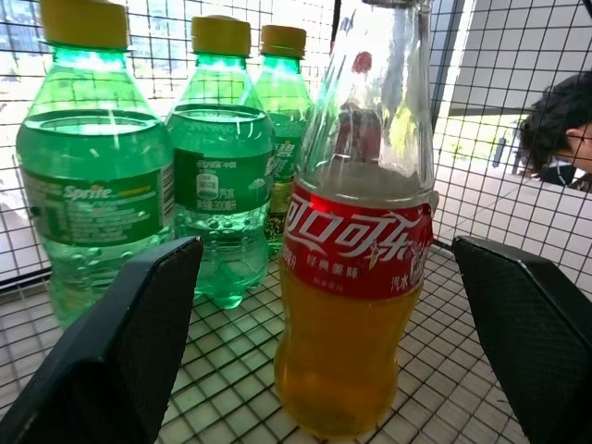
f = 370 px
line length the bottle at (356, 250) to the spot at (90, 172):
11 centimeters
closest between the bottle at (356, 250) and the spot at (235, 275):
The bottle at (356, 250)
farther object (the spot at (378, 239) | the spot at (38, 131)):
The spot at (38, 131)
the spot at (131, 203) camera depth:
15 centimeters
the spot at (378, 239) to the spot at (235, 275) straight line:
13 centimeters
